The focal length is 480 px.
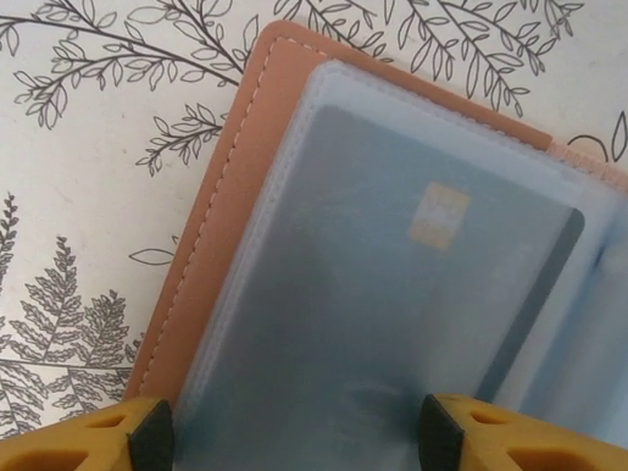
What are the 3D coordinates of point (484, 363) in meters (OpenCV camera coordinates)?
(0.033, 0.025, 0.093)

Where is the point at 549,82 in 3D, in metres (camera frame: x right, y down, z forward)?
(0.046, -0.030, 0.097)

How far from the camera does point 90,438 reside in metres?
0.071

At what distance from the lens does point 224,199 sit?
0.312ft

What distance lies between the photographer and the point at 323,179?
87 millimetres

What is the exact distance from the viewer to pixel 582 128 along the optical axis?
3.85 inches

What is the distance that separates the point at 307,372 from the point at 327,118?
0.154ft

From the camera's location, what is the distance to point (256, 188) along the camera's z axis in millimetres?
95

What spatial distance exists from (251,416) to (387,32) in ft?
0.258

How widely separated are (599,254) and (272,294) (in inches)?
2.49

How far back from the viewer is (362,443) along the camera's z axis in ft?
0.305

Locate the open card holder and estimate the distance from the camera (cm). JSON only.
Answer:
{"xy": [222, 240], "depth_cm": 9.6}

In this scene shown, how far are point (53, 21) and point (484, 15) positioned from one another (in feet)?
0.273

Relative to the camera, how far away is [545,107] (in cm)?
9.7

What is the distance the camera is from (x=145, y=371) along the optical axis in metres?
0.098
